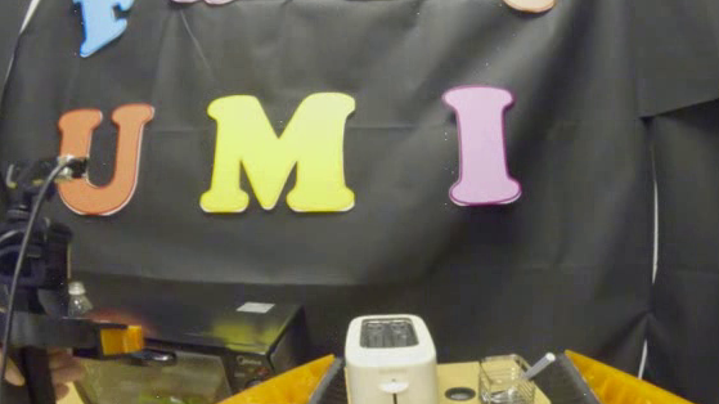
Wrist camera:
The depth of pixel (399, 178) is 91.3 centimetres.
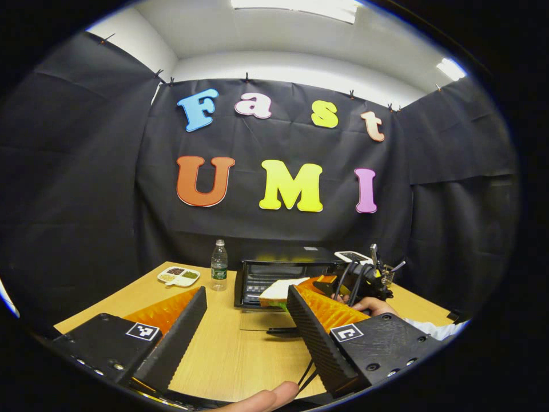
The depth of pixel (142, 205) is 77.1 centimetres.
